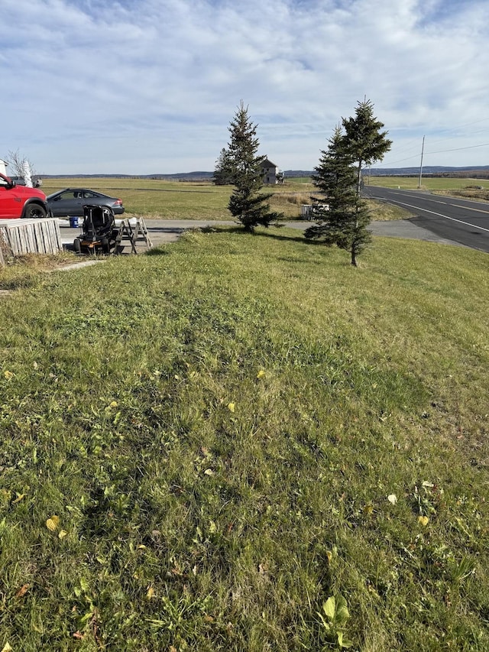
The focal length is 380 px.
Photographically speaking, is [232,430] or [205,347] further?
[205,347]

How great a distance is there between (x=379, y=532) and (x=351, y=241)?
13057mm

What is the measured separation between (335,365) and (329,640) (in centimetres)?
304

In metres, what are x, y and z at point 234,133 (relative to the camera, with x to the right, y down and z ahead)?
(-0.38, -7.61, 15.14)

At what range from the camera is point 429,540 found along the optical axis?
2.61m

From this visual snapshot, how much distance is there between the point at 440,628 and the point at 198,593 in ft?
4.36

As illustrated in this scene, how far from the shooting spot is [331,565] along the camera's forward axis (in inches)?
91.5

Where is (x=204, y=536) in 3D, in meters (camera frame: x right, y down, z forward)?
(-0.26, 1.34, 2.44)

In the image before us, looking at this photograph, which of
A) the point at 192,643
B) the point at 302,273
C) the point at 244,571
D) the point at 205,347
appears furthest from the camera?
the point at 302,273

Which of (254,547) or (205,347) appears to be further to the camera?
(205,347)

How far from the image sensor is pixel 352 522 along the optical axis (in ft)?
8.75

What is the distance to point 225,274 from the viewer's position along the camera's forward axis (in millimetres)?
7758

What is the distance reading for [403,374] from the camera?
16.2 feet

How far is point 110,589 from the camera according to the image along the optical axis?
2.08m

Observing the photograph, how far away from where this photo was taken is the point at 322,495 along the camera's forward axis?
2834 millimetres

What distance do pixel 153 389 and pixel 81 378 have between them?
71 cm

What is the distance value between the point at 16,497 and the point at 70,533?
512 mm

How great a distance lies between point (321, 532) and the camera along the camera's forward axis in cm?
254

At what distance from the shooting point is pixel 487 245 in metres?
19.8

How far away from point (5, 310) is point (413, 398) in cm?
528

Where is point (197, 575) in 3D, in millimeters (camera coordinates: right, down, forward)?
(-269, 1431, 2193)

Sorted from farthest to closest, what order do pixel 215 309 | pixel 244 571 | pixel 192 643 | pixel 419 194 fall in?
pixel 419 194 > pixel 215 309 > pixel 244 571 > pixel 192 643

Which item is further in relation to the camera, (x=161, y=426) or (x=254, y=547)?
(x=161, y=426)
